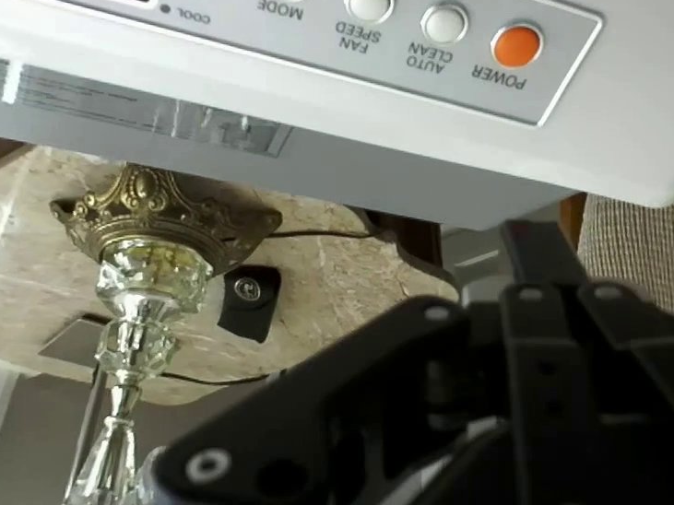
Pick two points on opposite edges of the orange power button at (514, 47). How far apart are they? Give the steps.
Actual size ~ 1.6 cm
Opposite edges: (492, 47), (540, 47)
Size in the image = 540 - 492 = 48 px
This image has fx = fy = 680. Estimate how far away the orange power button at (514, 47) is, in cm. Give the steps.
Distance = focal length * actual size / size in the image = 680 * 1.6 / 48 = 22.7 cm
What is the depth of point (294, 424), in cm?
9.3
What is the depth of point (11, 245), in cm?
78.9
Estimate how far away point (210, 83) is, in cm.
22.5
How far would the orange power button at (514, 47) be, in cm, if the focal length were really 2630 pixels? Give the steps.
Distance = focal length * actual size / size in the image = 2630 * 1.6 / 48 = 87.7 cm
